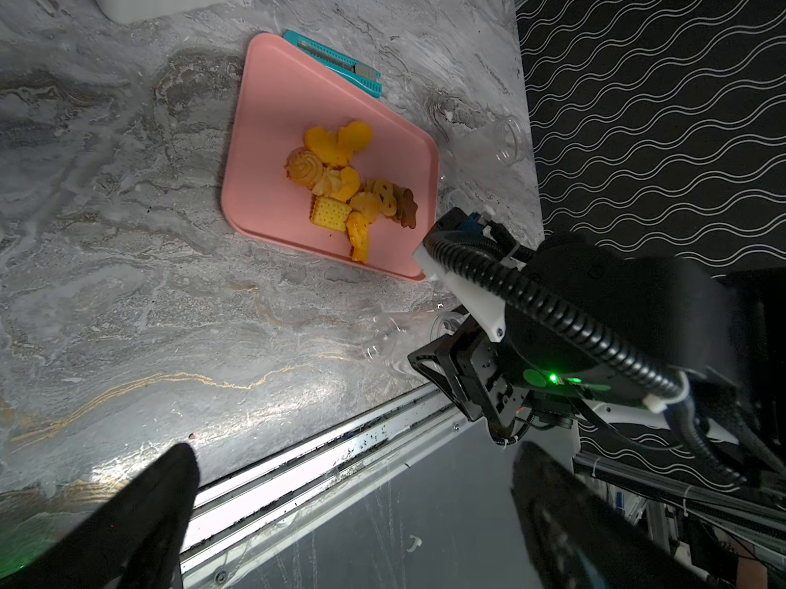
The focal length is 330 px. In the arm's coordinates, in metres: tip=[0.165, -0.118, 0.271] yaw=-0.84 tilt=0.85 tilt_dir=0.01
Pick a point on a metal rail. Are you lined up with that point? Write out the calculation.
Metal rail: at (301, 459)
Spot straight below the gripper: (187, 370)
Error right in the image ≈ 0.118 m
Error up in the image ≈ -0.100 m
Image right, in the arm's axes = (cos(yaw), sin(yaw)) = (cos(-0.84), sin(-0.84)) = (0.667, -0.745)
Image up, in the arm's axes = (-sin(yaw), cos(yaw)) = (0.745, 0.667)
Move = error right × image right + error up × image up = 0.118 × (0.667, -0.745) + (-0.100) × (0.745, 0.667) = (0.004, -0.155) m
New position = tip + move = (0.165, -0.118) + (0.004, -0.155) = (0.169, -0.273) m
Length of the move = √(0.004² + (-0.155)²) = 0.155 m
Lined up (within 0.02 m)? 0.155 ≥ 0.02, so no
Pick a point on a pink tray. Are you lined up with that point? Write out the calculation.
Pink tray: at (270, 128)
Spot straight below the gripper: (187, 370)
Error right in the image ≈ 0.068 m
Error up in the image ≈ 0.240 m
Image right, in the arm's axes = (cos(yaw), sin(yaw)) = (cos(-0.84), sin(-0.84)) = (0.667, -0.745)
Image up, in the arm's axes = (-sin(yaw), cos(yaw)) = (0.745, 0.667)
Move = error right × image right + error up × image up = 0.068 × (0.667, -0.745) + 0.240 × (0.745, 0.667) = (0.224, 0.109) m
New position = tip + move = (0.165, -0.118) + (0.224, 0.109) = (0.389, -0.009) m
Length of the move = √(0.224² + 0.109²) = 0.249 m
Lined up (within 0.02 m)? 0.249 ≥ 0.02, so no
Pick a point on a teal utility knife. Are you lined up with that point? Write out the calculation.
Teal utility knife: at (337, 62)
Spot straight below the gripper: (187, 370)
Error right in the image ≈ 0.149 m
Error up in the image ≈ 0.346 m
Image right, in the arm's axes = (cos(yaw), sin(yaw)) = (cos(-0.84), sin(-0.84)) = (0.667, -0.745)
Image up, in the arm's axes = (-sin(yaw), cos(yaw)) = (0.745, 0.667)
Move = error right × image right + error up × image up = 0.149 × (0.667, -0.745) + 0.346 × (0.745, 0.667) = (0.357, 0.120) m
New position = tip + move = (0.165, -0.118) + (0.357, 0.120) = (0.522, 0.002) m
Length of the move = √(0.357² + 0.120²) = 0.377 m
Lined up (within 0.02 m)? 0.377 ≥ 0.02, so no
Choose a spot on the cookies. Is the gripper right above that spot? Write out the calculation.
Cookies: at (337, 188)
Spot straight below the gripper: (187, 370)
Error right in the image ≈ 0.139 m
Error up in the image ≈ 0.184 m
Image right, in the arm's axes = (cos(yaw), sin(yaw)) = (cos(-0.84), sin(-0.84)) = (0.667, -0.745)
Image up, in the arm's axes = (-sin(yaw), cos(yaw)) = (0.745, 0.667)
Move = error right × image right + error up × image up = 0.139 × (0.667, -0.745) + 0.184 × (0.745, 0.667) = (0.230, 0.019) m
New position = tip + move = (0.165, -0.118) + (0.230, 0.019) = (0.395, -0.099) m
Length of the move = √(0.230² + 0.019²) = 0.231 m
Lined up (within 0.02 m)? 0.231 ≥ 0.02, so no
